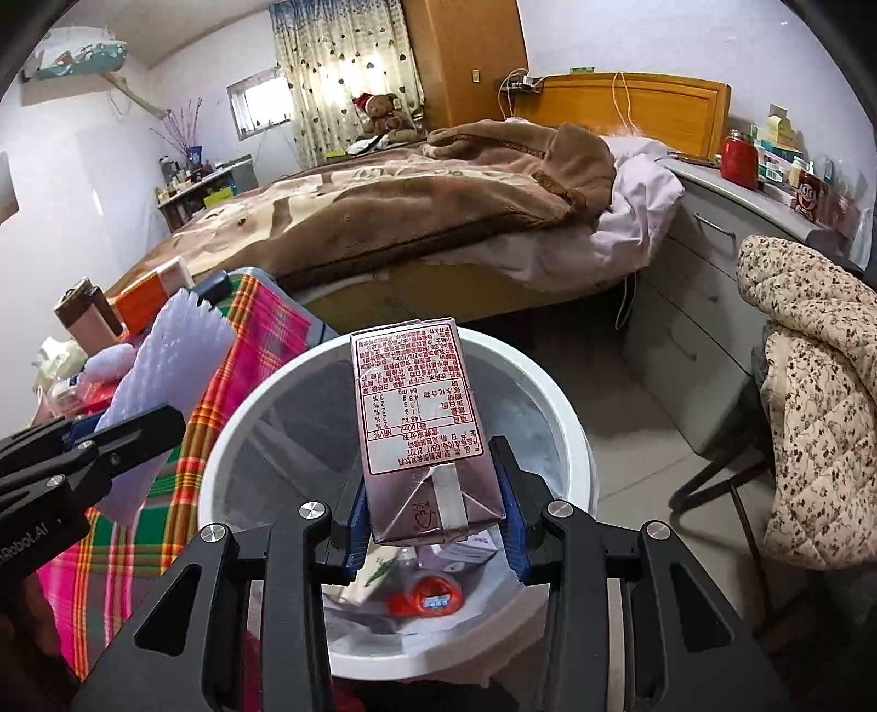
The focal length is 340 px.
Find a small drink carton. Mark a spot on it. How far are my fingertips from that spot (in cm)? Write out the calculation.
Where the fingertips would meet: at (433, 456), depth ~ 12.9 cm
Small drink carton: at (419, 416), depth ~ 9.5 cm
Forward = object depth - fingertip depth = 9.5 - 12.9 = -3.4 cm
Right of the fingertips ~ -0.4 cm
Down from the fingertips ~ -2.1 cm
Straight-line distance = sqrt(forward**2 + right**2 + down**2) = sqrt((-3.4)**2 + (-0.4)**2 + (-2.1)**2) = 4.0 cm
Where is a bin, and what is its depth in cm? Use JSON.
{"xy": [219, 465], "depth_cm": 18.8}
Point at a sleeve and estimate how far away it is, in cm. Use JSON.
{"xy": [164, 378], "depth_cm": 10.2}
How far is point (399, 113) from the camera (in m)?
2.015
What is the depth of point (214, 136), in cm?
183.8
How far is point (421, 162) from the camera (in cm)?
120.6
